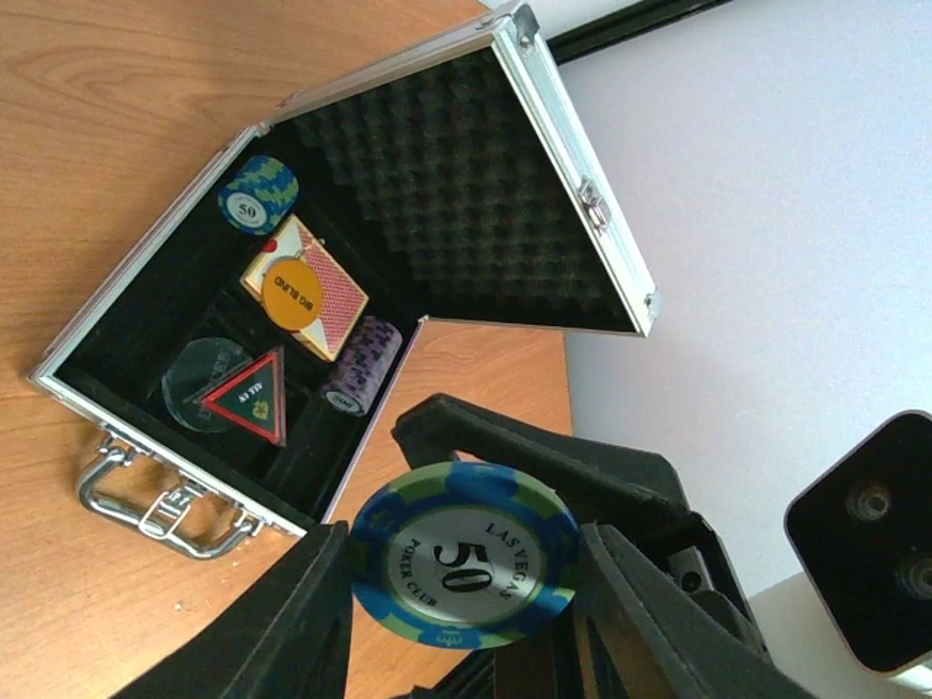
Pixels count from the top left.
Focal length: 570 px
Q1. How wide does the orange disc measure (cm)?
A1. 4.3

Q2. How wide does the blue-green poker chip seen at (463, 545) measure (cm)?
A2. 3.0

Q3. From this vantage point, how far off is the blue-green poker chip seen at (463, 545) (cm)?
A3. 9.5

